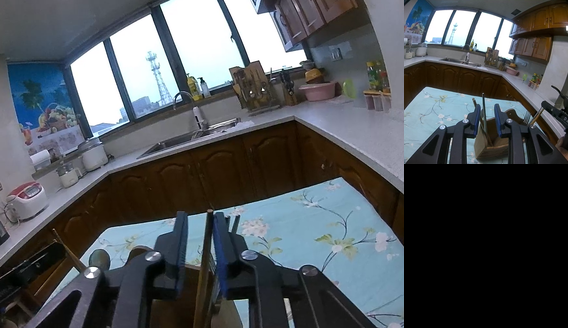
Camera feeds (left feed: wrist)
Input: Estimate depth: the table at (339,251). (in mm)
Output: 262 mm or so.
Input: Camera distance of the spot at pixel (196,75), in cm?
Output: The spot at pixel (196,75) sits about 182.9 cm away.
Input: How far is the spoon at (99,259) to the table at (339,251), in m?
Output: Around 0.367 m, point to point.
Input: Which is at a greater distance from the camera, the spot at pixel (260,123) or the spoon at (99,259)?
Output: The spot at pixel (260,123) sits farther back.
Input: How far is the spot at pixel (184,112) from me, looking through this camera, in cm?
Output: About 179.3 cm from the camera.
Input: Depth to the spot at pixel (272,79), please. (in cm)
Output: Depth: 148.2 cm.
